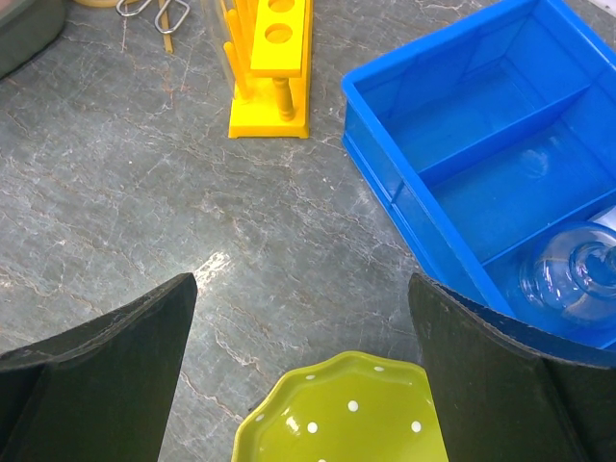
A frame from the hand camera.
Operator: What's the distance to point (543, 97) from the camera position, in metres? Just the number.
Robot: 0.352
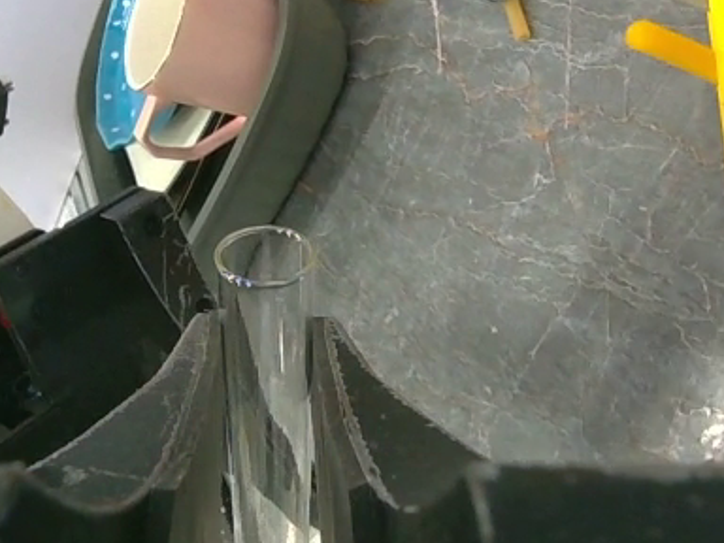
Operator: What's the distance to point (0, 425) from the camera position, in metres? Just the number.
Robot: 0.196
